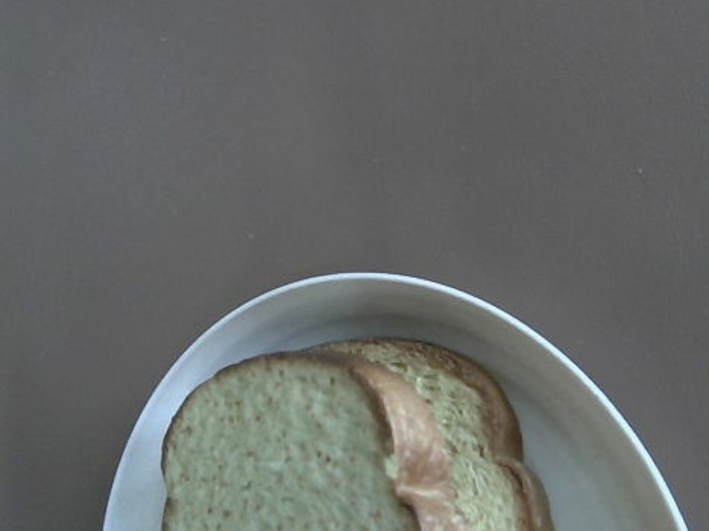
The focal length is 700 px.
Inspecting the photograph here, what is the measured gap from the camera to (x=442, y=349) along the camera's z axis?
217 millimetres

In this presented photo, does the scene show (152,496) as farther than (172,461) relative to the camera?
Yes

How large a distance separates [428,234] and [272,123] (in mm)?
84

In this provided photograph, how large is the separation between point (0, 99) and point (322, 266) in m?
0.226

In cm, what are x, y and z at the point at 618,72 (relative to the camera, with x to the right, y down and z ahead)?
(8.1, -6.0, 21.4)

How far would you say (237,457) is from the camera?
0.586ft

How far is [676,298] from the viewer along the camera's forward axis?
0.649ft

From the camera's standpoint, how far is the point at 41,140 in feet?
1.146

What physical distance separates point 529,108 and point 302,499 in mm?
141

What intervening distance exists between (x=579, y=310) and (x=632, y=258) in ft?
0.071

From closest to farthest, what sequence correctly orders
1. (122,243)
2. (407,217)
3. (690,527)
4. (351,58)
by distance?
(690,527)
(407,217)
(351,58)
(122,243)

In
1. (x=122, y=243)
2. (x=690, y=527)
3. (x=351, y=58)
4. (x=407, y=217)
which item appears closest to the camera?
(x=690, y=527)

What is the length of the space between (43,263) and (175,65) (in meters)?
0.115

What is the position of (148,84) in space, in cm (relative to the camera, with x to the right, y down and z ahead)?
(-9.3, -8.2, 31.7)

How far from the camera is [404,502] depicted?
0.142 m

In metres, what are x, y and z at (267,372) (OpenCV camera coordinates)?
(-0.021, 0.026, 0.172)

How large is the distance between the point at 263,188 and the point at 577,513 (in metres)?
0.161

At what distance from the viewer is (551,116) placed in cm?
22.2

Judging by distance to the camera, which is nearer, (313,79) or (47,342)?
(313,79)

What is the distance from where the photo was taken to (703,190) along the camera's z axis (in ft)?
0.649

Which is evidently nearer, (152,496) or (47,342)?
(152,496)

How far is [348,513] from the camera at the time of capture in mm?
152

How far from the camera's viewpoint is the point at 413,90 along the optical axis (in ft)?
0.815
